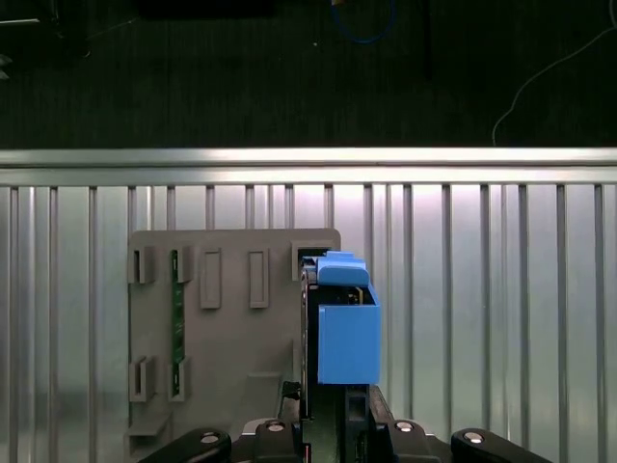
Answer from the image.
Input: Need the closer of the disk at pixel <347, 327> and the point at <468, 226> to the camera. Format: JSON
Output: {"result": "disk at pixel <347, 327>"}
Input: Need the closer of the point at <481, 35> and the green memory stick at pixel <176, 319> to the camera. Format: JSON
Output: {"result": "green memory stick at pixel <176, 319>"}
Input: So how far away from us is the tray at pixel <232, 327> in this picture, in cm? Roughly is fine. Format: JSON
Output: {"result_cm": 37}
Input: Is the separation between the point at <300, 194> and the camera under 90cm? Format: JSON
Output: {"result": true}
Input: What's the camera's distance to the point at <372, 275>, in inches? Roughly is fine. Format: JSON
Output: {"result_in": 15}
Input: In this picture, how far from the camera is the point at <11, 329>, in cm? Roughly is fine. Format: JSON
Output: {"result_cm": 38}
